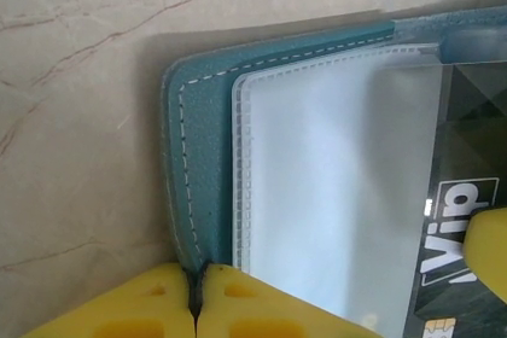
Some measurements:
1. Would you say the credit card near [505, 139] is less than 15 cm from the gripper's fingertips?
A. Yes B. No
A. Yes
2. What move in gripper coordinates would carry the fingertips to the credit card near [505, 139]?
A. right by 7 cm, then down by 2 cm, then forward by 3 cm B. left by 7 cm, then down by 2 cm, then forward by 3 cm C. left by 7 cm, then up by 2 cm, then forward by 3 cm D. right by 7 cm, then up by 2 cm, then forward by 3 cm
D. right by 7 cm, then up by 2 cm, then forward by 3 cm
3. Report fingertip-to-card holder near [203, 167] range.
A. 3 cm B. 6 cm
A. 3 cm
